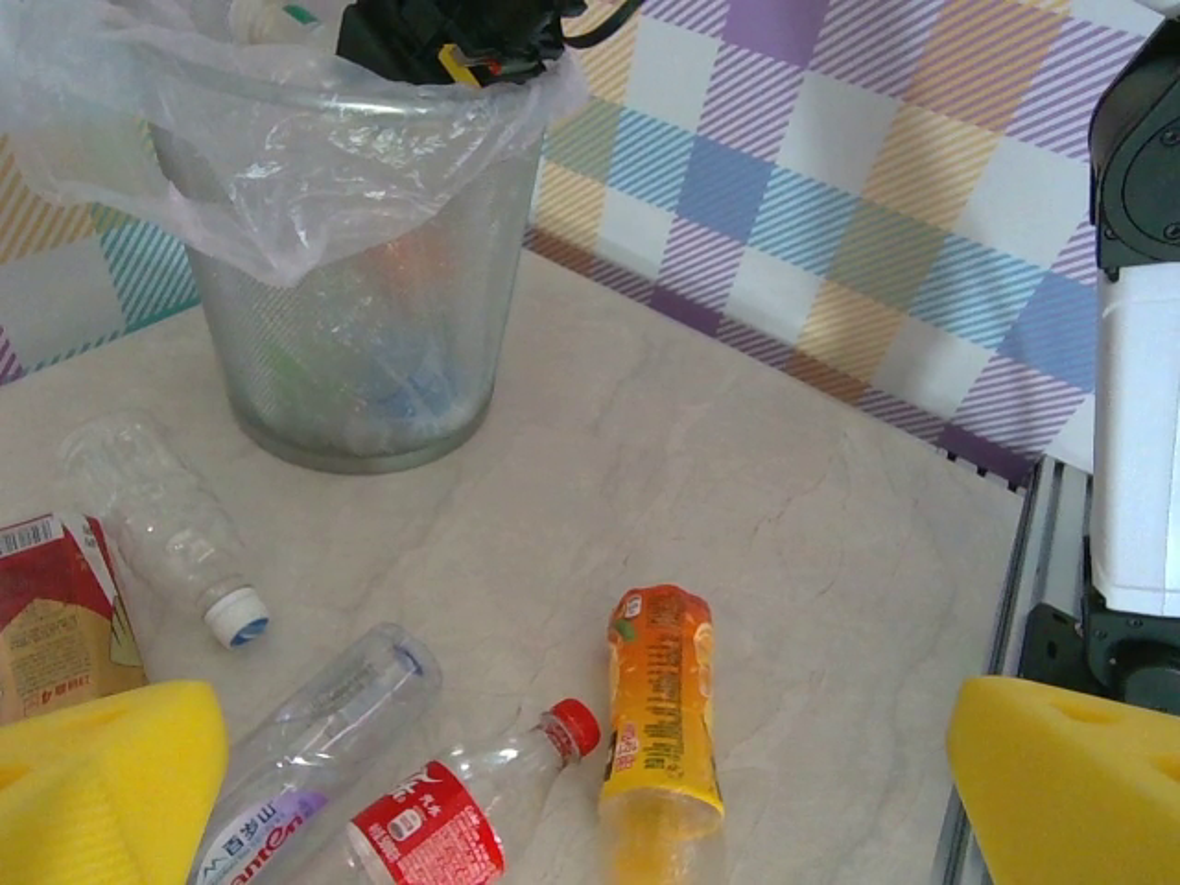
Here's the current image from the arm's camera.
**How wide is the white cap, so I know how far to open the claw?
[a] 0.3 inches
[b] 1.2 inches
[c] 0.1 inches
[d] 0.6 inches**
b

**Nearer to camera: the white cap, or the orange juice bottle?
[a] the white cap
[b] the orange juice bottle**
b

